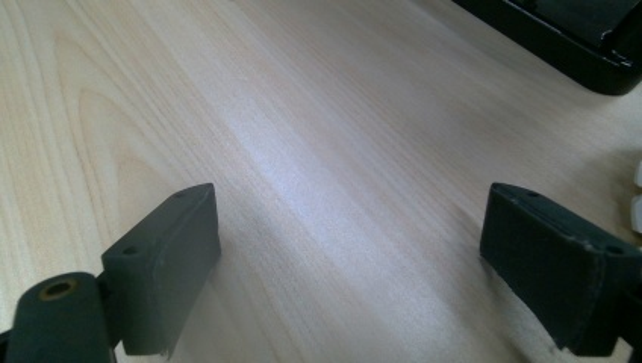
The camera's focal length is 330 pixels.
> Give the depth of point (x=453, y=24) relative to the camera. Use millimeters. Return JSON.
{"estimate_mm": 152}
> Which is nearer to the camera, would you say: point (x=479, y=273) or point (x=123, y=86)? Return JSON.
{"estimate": "point (x=479, y=273)"}
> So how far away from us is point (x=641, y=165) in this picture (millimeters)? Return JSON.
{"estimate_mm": 106}
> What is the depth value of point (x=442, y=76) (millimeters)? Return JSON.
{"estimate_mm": 136}
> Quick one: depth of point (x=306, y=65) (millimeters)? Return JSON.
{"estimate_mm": 141}
